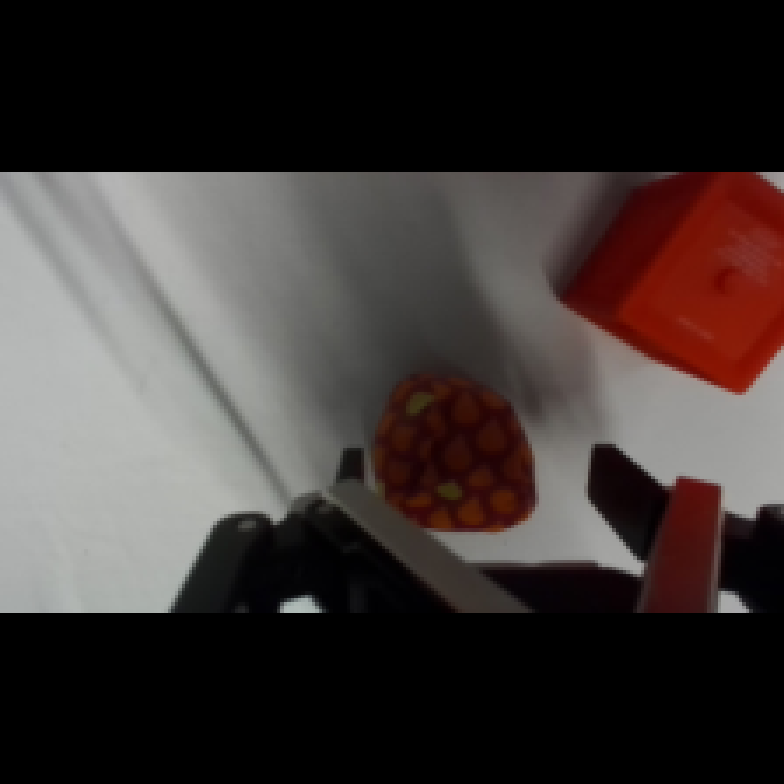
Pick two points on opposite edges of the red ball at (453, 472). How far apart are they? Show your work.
Physical size ≈ 6.1 cm
Opposite edges: (453, 379), (453, 530)
Size in the image = 530 - 379 = 151 px
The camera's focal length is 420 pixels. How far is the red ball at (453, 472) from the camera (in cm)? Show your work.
Distance from the camera = focal length · physical size / size in the image = 420 · 6.1 / 151 = 17.0 cm
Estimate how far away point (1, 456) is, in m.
0.209
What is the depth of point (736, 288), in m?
0.139
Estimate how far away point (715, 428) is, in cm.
20.2
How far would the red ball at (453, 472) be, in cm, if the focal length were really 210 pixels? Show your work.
Distance from the camera = focal length · physical size / size in the image = 210 · 6.1 / 151 = 8.5 cm
